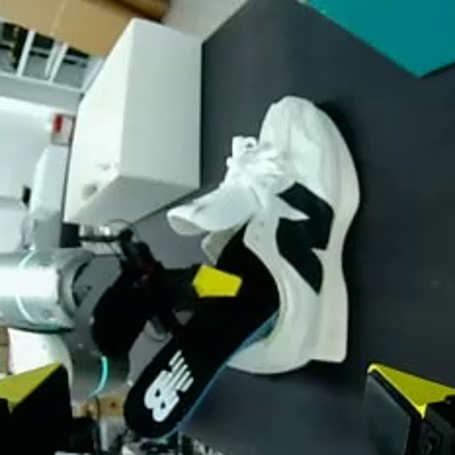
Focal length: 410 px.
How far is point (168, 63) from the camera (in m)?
0.681
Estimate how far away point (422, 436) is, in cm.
7.2
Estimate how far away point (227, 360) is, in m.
0.313
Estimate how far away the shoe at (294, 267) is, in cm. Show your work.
True size: about 24.7 cm
Edges: (239, 138), (333, 359)
Size in the image = sqrt((333 - 239)^2 + (359 - 138)^2) = 240 px
Depth = focal length * true size / size in the image = 410 * 24.7 / 240 = 42.2 cm
